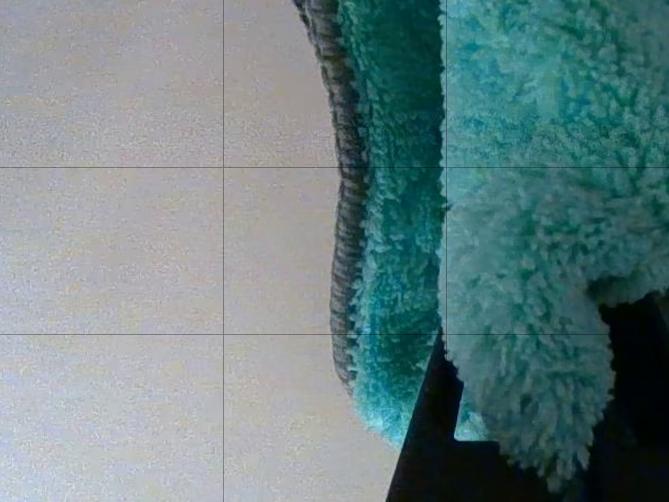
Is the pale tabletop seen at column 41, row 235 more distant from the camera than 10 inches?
no

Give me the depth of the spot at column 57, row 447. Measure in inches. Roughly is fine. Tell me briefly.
Approximately 6 inches.

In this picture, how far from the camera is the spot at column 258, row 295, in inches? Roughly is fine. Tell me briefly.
Around 5 inches.

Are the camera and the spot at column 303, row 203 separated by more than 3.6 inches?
yes

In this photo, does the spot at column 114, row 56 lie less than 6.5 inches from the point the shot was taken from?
yes

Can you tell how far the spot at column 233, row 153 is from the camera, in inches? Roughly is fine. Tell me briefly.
It's roughly 5 inches from the lens.

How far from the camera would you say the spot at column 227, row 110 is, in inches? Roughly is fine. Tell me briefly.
That's 5 inches.

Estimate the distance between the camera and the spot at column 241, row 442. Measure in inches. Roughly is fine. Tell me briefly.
I'd estimate 6 inches.

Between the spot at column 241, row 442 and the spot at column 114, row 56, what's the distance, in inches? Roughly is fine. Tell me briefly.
Roughly 3 inches.

